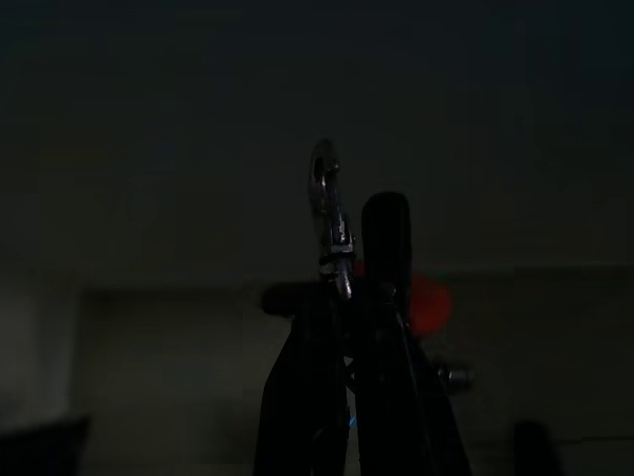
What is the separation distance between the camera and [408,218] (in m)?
0.119

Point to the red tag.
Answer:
(430, 303)

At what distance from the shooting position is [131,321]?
83.1 cm

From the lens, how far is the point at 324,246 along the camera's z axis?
0.115 metres

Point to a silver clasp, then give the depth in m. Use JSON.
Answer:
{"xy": [329, 218], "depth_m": 0.118}

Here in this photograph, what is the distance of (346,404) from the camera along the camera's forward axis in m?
0.072

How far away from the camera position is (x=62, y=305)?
0.760 meters
